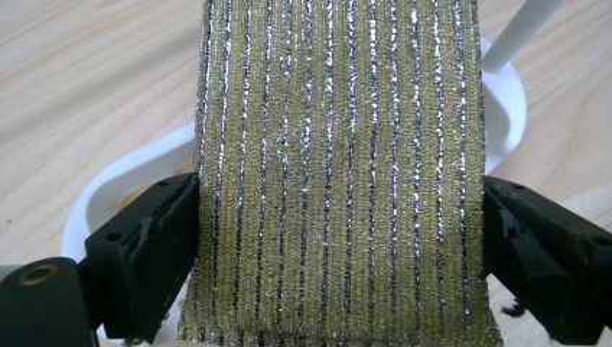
**Camera distance of the rod? Give it in millimetres. Leave out the unit.**
90

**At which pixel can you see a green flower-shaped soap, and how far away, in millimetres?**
green flower-shaped soap not visible

**Does the gap between the lens and the spot at pixel x=110, y=84 exceed 300 mm? Answer yes or no.**
no

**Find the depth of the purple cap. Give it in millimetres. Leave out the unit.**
no purple cap in view

